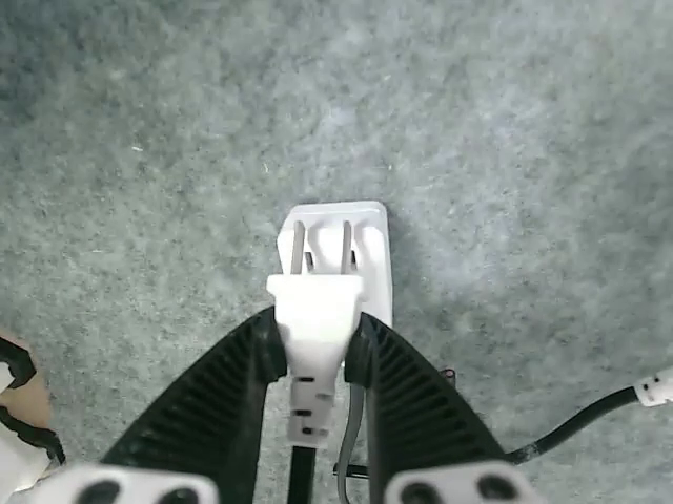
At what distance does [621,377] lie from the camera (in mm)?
165

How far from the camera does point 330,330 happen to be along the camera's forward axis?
12.2cm

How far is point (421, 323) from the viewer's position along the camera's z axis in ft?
0.539

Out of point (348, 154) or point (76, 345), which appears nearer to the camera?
point (348, 154)

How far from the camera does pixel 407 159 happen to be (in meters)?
0.136

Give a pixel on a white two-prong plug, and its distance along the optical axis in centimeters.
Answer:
(313, 307), 12.2 centimeters

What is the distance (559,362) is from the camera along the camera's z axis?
16.5 cm

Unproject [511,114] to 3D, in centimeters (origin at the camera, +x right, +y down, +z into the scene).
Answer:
(4.4, -3.7, 12.7)

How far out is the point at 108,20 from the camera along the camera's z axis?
0.420 feet

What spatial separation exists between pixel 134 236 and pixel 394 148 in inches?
3.66

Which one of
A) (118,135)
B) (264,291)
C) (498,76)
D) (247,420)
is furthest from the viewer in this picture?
(264,291)

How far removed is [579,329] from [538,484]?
0.266 ft

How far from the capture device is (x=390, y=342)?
0.118 m

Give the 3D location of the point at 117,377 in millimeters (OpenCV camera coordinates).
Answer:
(-94, 51, 197)

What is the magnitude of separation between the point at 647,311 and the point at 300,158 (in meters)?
0.119

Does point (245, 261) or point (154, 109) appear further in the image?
point (245, 261)

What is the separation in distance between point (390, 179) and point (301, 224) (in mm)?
31

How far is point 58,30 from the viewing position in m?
0.131

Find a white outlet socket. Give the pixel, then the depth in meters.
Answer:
(363,236), 0.131 meters
